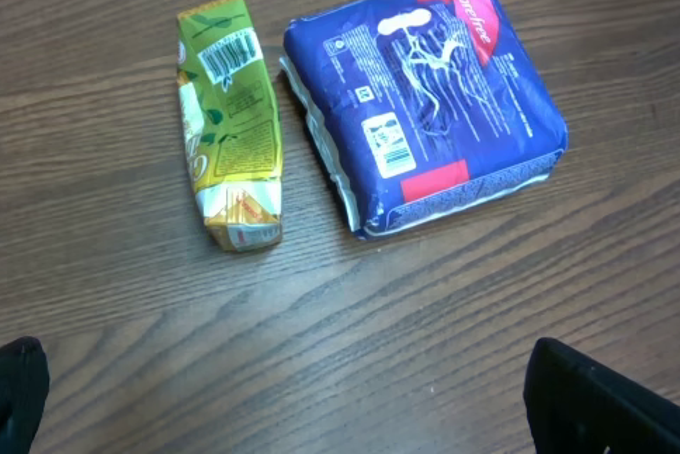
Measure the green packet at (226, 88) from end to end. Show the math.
Physical span ≈ 13.6 cm
Edges: (217, 1), (245, 249)
Span in pixels = √((245 - 217)² + (249 - 1)²) = 250 px
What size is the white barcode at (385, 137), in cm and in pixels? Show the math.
Physical span ≈ 3.2 cm
Edges: (377, 116), (400, 173)
Span in pixels = √((400 - 377)² + (173 - 116)²) = 61 px
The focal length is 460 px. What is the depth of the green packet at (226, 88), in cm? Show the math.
Distance = focal length · physical span / span in pixels = 460 · 13.6 / 250 = 25.0 cm
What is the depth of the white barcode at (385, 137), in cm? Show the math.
Distance = focal length · physical span / span in pixels = 460 · 3.2 / 61 = 24.1 cm
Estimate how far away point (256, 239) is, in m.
0.239
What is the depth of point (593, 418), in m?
0.068
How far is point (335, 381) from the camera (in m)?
0.254
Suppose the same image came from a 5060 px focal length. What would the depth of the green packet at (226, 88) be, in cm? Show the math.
Distance = focal length · physical span / span in pixels = 5060 · 13.6 / 250 = 275.3 cm
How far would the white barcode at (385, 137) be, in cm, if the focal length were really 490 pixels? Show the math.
Distance = focal length · physical span / span in pixels = 490 · 3.2 / 61 = 25.7 cm
